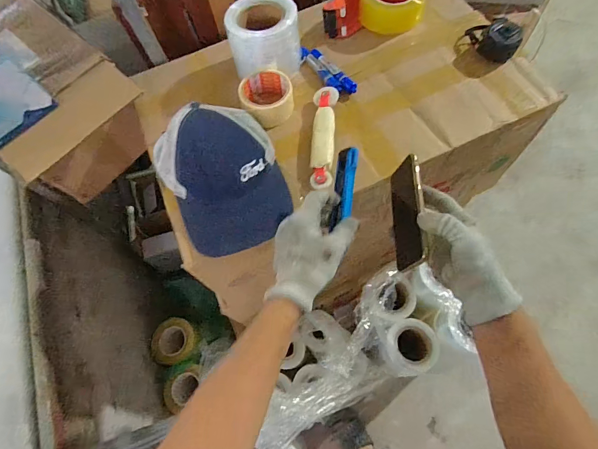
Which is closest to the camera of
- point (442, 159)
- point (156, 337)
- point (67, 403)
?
point (442, 159)

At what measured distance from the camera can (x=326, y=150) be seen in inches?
21.20

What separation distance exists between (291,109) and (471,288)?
0.405 metres

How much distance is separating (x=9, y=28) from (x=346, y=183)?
80.4 cm

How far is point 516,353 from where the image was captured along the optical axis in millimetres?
349

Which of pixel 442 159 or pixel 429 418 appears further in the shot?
pixel 429 418

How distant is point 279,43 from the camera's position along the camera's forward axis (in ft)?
1.894

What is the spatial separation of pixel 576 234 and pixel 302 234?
4.689ft

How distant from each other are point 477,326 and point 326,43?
58.4cm

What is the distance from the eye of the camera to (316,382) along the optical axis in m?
0.917

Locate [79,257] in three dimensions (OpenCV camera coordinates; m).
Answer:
(-0.565, 0.084, 0.860)

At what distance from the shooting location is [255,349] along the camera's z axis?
12.72 inches

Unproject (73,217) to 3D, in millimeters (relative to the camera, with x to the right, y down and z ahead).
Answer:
(-604, -19, 891)

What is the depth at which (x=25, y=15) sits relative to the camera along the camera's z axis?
27.20 inches

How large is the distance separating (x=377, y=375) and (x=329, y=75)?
2.640 ft

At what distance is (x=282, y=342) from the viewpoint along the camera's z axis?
0.333 metres

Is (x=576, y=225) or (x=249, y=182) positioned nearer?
(x=249, y=182)

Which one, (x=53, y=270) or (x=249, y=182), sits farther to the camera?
(x=53, y=270)

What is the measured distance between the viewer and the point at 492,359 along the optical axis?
364 millimetres

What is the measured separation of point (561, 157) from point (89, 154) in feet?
5.538

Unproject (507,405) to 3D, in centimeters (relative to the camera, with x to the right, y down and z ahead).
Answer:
(20.3, 17.6, 34.7)

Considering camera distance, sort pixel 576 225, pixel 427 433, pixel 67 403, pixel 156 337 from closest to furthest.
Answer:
pixel 67 403 → pixel 156 337 → pixel 427 433 → pixel 576 225

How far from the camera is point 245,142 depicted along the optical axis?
1.663 feet
